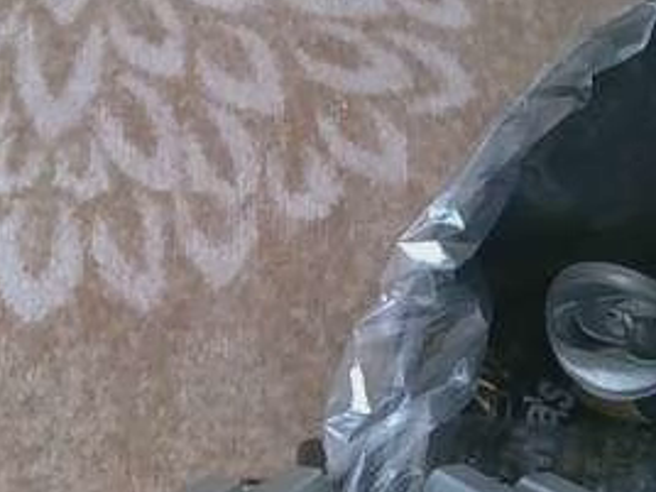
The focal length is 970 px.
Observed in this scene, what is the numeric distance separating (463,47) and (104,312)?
9.09 inches

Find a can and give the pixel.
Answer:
(622, 334)

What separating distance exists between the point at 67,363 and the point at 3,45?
0.541 ft

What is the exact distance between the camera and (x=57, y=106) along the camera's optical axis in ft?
1.537

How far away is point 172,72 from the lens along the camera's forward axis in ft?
1.584

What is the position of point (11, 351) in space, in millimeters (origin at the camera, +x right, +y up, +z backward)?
(-142, -47, -429)

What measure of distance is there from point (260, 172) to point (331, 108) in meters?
0.051

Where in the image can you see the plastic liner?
(395, 343)

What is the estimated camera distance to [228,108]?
48.0 cm

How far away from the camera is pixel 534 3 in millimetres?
525

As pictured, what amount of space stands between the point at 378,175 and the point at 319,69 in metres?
0.064

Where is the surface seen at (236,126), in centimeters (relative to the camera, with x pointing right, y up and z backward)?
(-4.6, 5.9, -47.8)

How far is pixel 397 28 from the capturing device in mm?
509

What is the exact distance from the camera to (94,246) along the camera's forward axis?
0.449 m

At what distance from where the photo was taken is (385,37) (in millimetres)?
506

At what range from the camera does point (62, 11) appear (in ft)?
1.593
